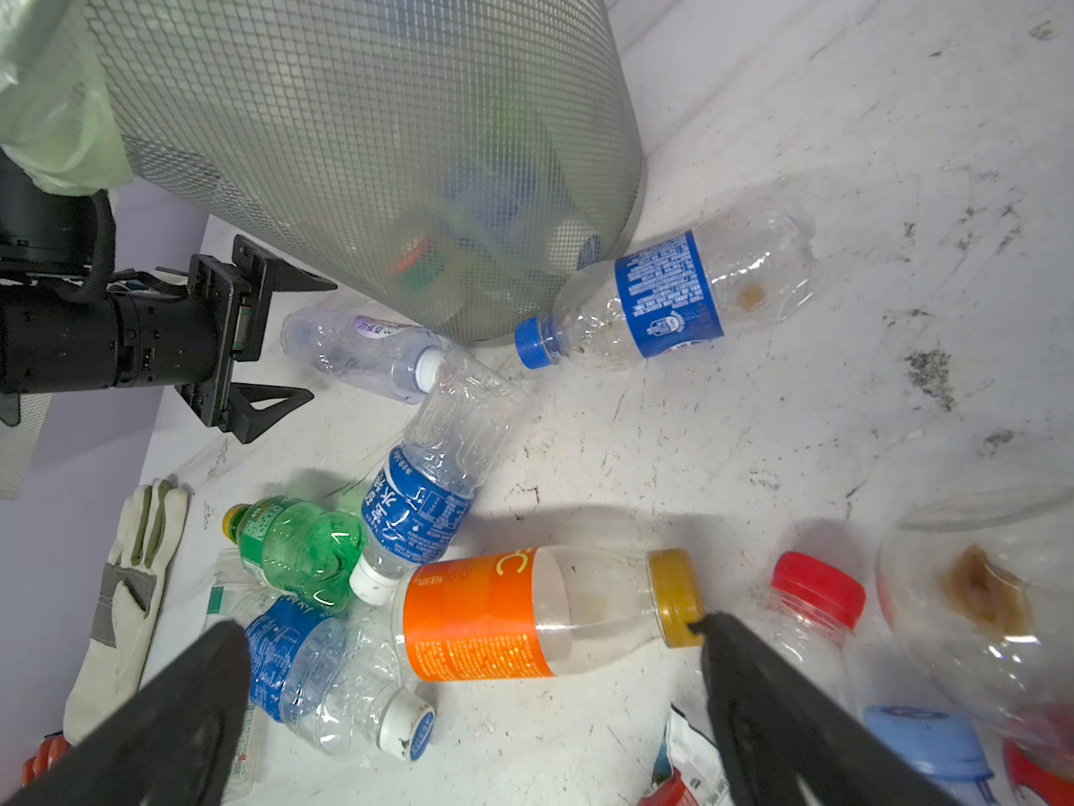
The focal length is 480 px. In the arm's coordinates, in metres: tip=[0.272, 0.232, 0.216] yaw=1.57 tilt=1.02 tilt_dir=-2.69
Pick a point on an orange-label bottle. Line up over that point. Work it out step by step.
Orange-label bottle: at (469, 618)
Going straight down, the gripper lands at: (668, 607)
Error right in the image ≈ -0.093 m
Error up in the image ≈ -0.005 m
Image right, in the arm's axes = (cos(yaw), sin(yaw)) = (cos(1.57), sin(1.57)) = (0.001, 1.000)
Image up, in the arm's axes = (-sin(yaw), cos(yaw)) = (-1.000, 0.001)
Move = error right × image right + error up × image up = -0.093 × (0.001, 1.000) + (-0.005) × (-1.000, 0.001) = (0.005, -0.093) m
Target = tip + move = (0.272, 0.232) + (0.005, -0.093) = (0.277, 0.139) m
Length of the move = √(0.005² + (-0.093)²) = 0.093 m
Lined up to begin with (within 0.02 m)? 0.093 ≥ 0.02, so no
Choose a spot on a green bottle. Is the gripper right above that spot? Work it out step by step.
Green bottle: at (304, 542)
Going straight down, the gripper lands at: (668, 607)
Error right in the image ≈ -0.233 m
Error up in the image ≈ 0.036 m
Image right, in the arm's axes = (cos(yaw), sin(yaw)) = (cos(1.57), sin(1.57)) = (0.001, 1.000)
Image up, in the arm's axes = (-sin(yaw), cos(yaw)) = (-1.000, 0.001)
Move = error right × image right + error up × image up = -0.233 × (0.001, 1.000) + 0.036 × (-1.000, 0.001) = (-0.036, -0.233) m
Target = tip + move = (0.272, 0.232) + (-0.036, -0.233) = (0.236, -0.001) m
Length of the move = √((-0.036)² + (-0.233)²) = 0.236 m
Lined up (within 0.02 m)? 0.236 ≥ 0.02, so no
